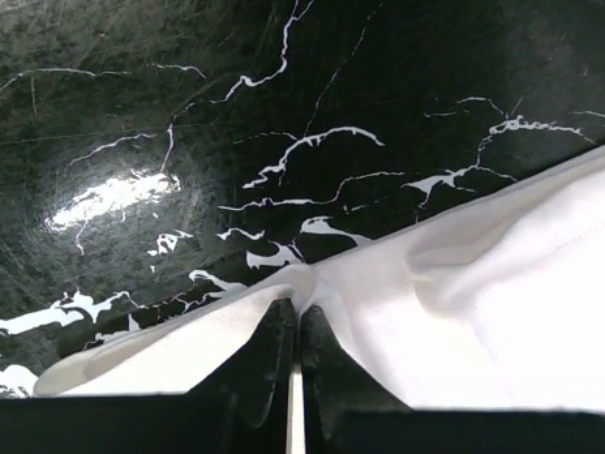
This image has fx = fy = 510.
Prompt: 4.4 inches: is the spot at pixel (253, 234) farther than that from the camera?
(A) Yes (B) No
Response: A

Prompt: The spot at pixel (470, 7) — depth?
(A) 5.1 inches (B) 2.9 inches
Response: A

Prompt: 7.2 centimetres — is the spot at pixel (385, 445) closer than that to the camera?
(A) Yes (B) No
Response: A

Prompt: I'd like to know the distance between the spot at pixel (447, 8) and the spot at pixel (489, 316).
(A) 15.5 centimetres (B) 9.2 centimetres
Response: B

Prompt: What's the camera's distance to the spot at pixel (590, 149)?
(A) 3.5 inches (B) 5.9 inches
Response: B

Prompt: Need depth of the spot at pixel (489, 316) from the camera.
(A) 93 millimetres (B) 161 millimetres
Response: B

